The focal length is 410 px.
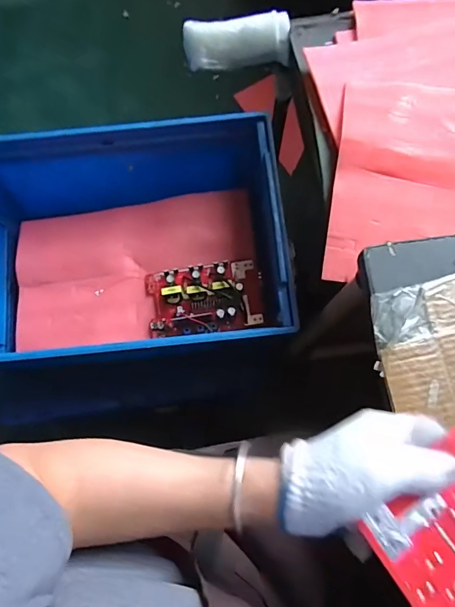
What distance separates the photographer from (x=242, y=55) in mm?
642

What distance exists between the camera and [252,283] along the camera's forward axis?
0.749 meters

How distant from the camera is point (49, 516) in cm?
22.9

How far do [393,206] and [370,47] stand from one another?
0.230m

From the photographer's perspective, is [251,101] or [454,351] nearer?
[454,351]

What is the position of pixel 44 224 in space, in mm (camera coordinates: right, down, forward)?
(-353, -152, 789)

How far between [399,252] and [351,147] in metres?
0.191

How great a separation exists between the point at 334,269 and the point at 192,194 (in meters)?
0.383

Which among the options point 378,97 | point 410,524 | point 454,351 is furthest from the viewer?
point 378,97

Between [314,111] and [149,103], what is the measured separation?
0.964 m

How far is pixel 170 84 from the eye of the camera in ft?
4.432

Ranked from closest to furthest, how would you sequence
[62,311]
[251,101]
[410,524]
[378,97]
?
[410,524] → [378,97] → [62,311] → [251,101]

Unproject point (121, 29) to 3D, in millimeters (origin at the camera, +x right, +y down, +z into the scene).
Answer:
(-344, -883, 1369)

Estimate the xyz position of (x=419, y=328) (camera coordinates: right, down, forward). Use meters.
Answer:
(0.176, 0.024, 0.384)

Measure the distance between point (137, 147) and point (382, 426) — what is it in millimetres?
602

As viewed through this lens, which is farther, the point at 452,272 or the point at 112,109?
the point at 112,109

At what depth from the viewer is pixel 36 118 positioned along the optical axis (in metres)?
1.288

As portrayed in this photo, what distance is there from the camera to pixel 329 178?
54.0cm

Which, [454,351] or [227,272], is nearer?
[454,351]

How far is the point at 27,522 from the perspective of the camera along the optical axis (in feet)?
0.682

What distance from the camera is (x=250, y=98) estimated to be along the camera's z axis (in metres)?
1.297

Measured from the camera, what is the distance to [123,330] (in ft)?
2.416

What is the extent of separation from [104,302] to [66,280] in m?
0.089
